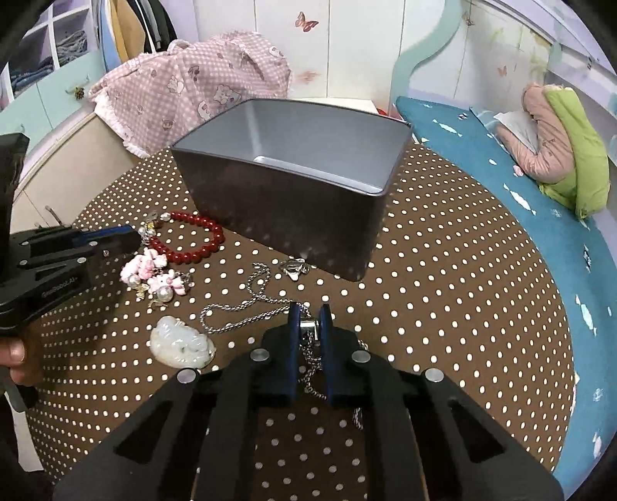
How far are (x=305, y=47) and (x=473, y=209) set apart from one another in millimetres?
1331

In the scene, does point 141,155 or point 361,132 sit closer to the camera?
point 361,132

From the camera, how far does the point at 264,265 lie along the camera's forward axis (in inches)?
6.04

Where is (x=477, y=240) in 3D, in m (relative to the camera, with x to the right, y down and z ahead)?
(0.139, -0.009, 0.159)

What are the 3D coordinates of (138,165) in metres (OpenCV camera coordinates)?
(-0.238, -0.120, 0.256)

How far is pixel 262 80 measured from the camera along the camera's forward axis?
2.775 ft

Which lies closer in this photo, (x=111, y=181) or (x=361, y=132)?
(x=361, y=132)

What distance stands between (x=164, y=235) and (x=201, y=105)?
65.6 centimetres

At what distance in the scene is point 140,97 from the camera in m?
0.527

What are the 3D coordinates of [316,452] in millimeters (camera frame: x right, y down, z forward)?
(4, 99, 86)

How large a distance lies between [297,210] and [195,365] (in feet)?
0.336

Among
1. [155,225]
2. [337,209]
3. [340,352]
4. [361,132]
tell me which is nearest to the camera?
[340,352]

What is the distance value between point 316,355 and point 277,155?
0.181m

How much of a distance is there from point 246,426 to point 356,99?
1.510 meters

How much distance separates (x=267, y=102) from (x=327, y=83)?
1.281m

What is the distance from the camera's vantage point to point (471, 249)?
0.154m

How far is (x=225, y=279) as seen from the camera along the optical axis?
0.485 ft

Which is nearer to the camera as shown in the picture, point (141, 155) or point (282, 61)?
point (141, 155)

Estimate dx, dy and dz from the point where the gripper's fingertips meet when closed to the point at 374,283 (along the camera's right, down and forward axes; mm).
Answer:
(40, -17, 13)

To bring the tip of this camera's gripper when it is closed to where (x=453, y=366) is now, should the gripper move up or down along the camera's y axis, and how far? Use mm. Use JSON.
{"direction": "down", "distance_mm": 30}

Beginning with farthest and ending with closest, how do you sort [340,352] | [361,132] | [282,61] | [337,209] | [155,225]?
[282,61], [155,225], [361,132], [337,209], [340,352]

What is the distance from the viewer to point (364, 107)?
1.084 m

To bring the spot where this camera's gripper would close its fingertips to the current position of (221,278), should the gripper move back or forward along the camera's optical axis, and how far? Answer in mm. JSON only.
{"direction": "forward", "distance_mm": 19}

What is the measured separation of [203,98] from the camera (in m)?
0.612

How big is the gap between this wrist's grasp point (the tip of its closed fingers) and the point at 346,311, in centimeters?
2.2

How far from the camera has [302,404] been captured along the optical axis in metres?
0.102

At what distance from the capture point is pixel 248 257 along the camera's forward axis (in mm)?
158
